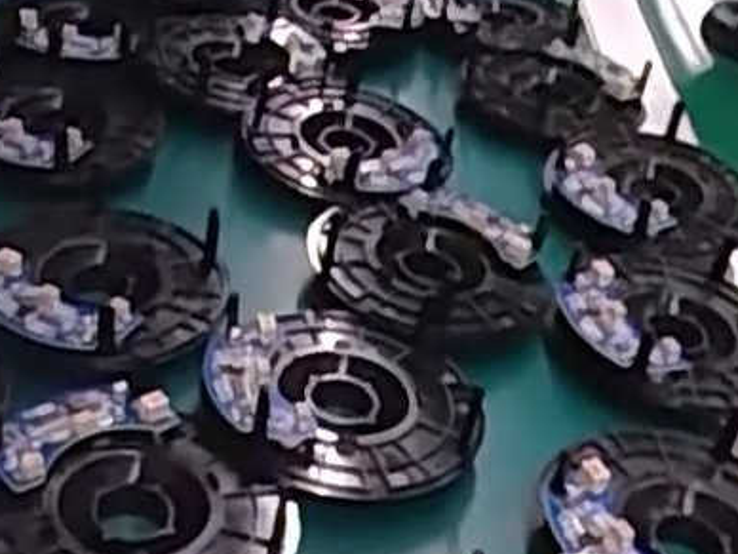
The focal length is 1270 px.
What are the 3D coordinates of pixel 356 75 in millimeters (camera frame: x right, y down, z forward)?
(-7, -109, 683)

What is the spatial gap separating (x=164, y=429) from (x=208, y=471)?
0.021 m

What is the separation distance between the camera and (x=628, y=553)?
0.421 metres

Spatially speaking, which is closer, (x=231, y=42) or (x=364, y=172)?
(x=364, y=172)

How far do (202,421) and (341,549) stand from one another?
6.5 centimetres

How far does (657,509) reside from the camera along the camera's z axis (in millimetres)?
457

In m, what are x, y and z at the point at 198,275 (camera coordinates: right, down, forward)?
(-0.069, -0.001, 0.517)

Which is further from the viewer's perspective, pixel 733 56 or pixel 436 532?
pixel 733 56

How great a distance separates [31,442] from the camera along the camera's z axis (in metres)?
0.418

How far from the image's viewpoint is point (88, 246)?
1.710ft

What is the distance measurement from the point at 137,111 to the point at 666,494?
0.311m

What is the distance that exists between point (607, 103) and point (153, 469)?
1.236 feet

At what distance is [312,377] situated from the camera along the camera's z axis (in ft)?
1.580

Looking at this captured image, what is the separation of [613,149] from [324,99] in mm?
148

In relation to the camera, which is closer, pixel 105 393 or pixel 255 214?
pixel 105 393

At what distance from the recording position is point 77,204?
0.555m

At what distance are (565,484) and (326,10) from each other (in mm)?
401

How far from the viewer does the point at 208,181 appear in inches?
22.82

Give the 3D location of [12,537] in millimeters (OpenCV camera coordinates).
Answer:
(-111, 81, 395)

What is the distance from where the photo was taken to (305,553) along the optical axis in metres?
0.437

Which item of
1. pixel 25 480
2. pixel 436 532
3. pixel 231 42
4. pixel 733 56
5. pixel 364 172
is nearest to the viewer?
pixel 25 480

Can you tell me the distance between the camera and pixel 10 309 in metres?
0.470

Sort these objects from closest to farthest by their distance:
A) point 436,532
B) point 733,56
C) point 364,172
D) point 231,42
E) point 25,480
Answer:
point 25,480 → point 436,532 → point 364,172 → point 231,42 → point 733,56
